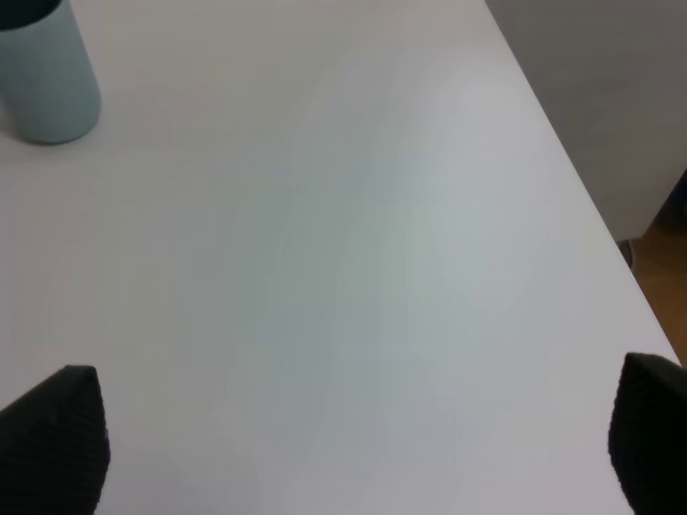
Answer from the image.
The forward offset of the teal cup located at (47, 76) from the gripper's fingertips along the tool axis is 34 cm.
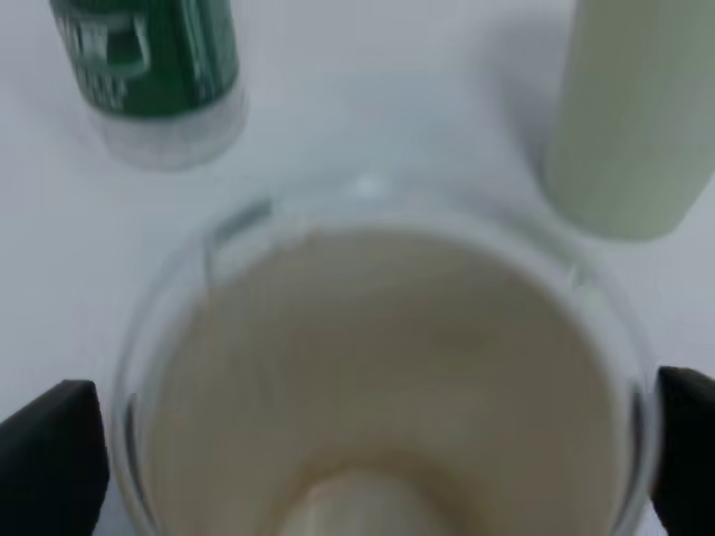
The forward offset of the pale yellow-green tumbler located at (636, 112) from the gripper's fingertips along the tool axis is 10 cm.
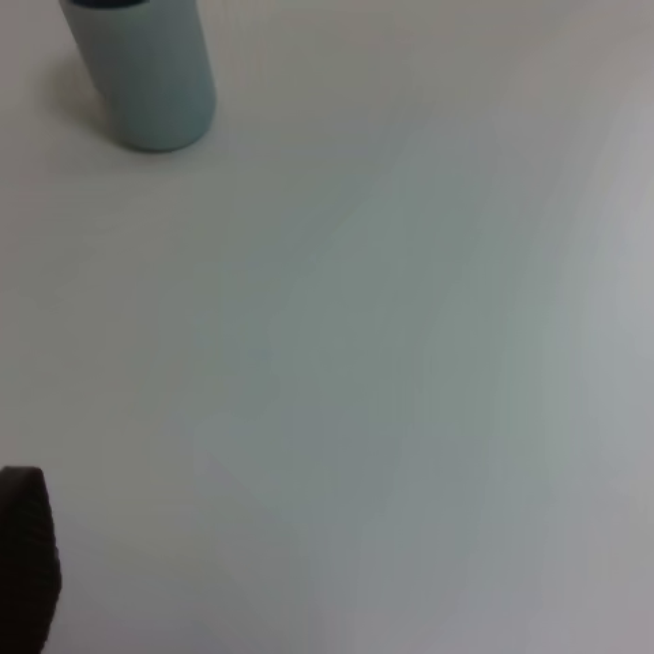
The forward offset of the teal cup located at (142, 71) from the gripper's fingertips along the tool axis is 35 cm.
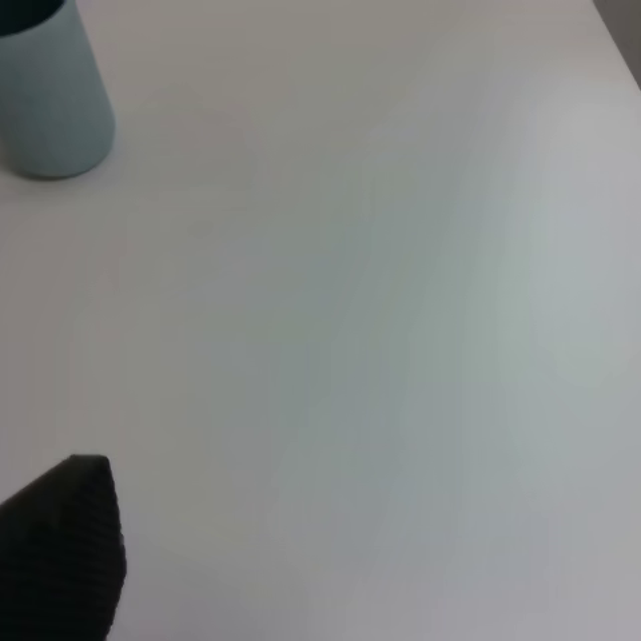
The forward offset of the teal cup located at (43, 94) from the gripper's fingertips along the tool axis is 33 cm.
